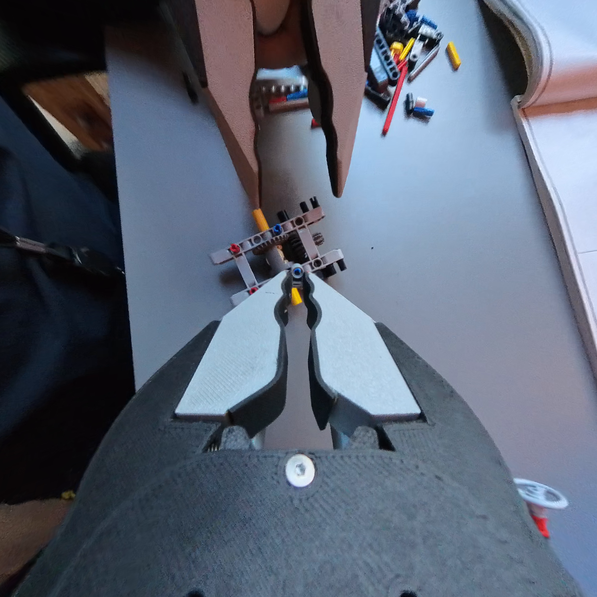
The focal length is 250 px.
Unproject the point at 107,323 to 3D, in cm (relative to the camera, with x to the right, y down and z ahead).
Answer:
(-16.6, 2.2, 21.8)

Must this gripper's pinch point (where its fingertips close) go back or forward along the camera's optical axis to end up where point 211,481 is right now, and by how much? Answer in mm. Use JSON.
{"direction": "back", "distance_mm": 105}

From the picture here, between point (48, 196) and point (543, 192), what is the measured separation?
39.5 centimetres

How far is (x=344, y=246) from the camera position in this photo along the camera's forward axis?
0.197 meters

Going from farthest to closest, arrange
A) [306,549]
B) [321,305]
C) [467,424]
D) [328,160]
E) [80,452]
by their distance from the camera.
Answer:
[80,452], [328,160], [321,305], [467,424], [306,549]

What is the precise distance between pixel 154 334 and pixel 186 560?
0.575 feet

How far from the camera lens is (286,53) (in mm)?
157

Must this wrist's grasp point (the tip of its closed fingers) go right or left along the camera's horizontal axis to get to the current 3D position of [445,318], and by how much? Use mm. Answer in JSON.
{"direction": "right", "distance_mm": 110}

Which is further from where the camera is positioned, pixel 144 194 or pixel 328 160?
pixel 144 194

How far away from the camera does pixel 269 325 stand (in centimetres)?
9.4

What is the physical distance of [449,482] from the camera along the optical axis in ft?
0.159

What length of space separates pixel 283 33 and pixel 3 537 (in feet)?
4.788

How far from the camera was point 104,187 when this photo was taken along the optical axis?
32.6 cm

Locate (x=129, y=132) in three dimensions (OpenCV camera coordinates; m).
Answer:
(-0.143, -0.140, 0.212)

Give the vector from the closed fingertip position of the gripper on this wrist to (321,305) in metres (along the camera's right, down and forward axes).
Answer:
(0.010, 0.017, -0.048)

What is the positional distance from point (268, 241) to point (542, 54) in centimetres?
24.2

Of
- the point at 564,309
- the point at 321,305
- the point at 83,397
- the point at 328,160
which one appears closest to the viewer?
the point at 321,305

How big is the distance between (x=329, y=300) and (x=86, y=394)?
0.240 metres

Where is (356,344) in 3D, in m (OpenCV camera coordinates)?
(0.020, 0.016, 0.086)

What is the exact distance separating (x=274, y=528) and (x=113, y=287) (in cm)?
25.3

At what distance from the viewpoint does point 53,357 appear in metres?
0.185

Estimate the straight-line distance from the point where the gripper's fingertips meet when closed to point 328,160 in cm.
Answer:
7.7

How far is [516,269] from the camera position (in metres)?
0.192

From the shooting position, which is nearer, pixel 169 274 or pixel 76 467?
pixel 169 274

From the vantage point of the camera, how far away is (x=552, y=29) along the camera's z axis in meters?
0.190

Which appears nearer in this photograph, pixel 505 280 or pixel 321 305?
pixel 321 305

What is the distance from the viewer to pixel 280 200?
0.203 meters
